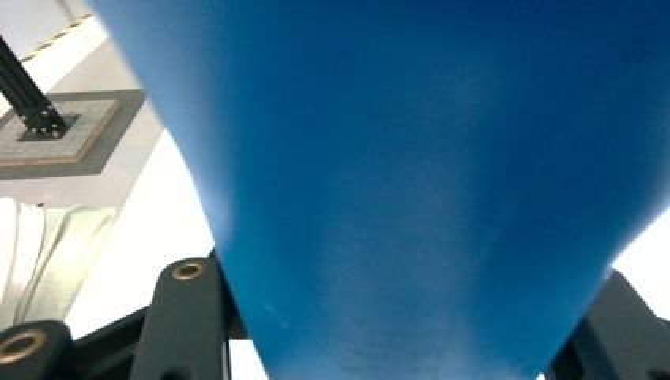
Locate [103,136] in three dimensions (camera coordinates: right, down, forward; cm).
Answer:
(-95.4, -21.4, 141.1)

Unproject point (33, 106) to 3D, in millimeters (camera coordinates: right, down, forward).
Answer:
(-1201, -328, 1363)

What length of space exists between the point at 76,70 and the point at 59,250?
2.09 m

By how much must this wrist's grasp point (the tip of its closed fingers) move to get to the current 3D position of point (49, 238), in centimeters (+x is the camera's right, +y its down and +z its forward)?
(-26.9, 3.9, 20.0)

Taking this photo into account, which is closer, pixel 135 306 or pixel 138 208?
pixel 135 306

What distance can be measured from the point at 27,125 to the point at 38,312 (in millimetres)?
1531

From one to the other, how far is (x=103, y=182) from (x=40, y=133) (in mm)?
483

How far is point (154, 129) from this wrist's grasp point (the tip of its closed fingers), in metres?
1.55

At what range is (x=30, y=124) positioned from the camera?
137.5 cm

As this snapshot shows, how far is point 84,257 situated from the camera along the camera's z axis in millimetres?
308

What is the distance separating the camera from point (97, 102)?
1570mm

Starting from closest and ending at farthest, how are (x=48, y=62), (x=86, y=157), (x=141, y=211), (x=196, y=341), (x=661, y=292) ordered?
(x=196, y=341) → (x=661, y=292) → (x=141, y=211) → (x=86, y=157) → (x=48, y=62)

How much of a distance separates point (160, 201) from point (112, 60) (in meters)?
2.22

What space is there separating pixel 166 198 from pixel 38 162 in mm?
1480

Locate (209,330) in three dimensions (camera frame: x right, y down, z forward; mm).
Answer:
(-23, 26, 62)

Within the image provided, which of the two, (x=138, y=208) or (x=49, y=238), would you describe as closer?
(x=138, y=208)

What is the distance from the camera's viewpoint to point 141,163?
1274 millimetres

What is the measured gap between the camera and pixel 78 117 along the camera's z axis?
1.48 metres

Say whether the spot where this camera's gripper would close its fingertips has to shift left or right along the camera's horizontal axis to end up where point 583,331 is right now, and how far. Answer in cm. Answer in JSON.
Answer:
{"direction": "right", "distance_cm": 3.7}

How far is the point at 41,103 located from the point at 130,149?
43.4 centimetres

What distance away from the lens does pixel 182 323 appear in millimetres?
63

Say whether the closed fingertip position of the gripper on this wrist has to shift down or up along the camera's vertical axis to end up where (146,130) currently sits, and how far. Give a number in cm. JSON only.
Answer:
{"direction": "up", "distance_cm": 25.0}

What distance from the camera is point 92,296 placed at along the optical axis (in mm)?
171

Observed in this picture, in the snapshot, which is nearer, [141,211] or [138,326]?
[138,326]

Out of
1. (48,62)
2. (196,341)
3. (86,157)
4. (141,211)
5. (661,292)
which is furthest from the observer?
(48,62)

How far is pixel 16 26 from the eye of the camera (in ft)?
7.54

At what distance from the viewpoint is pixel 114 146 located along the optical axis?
4.467ft
